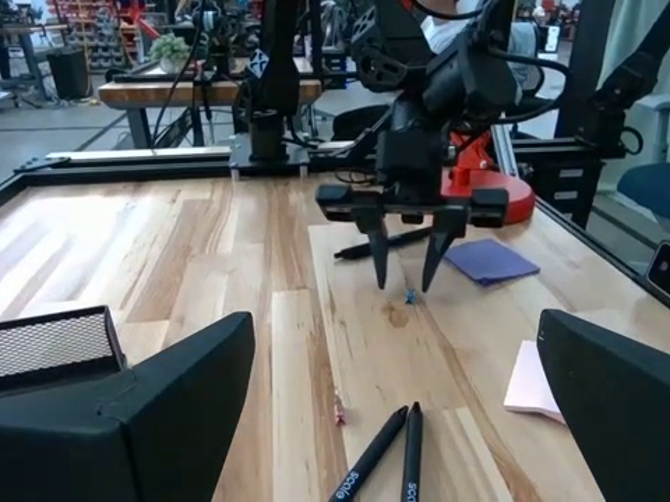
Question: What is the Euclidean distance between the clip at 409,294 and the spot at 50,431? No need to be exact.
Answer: 40 cm

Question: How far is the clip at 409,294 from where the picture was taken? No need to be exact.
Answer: 43 cm

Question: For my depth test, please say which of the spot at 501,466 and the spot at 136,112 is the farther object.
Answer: The spot at 136,112

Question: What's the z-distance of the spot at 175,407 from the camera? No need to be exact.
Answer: 7 cm

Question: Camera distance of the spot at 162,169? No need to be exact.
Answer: 74 cm

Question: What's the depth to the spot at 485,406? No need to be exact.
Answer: 31 cm

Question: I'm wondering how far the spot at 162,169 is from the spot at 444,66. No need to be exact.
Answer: 50 cm

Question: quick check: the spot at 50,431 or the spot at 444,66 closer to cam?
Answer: The spot at 50,431

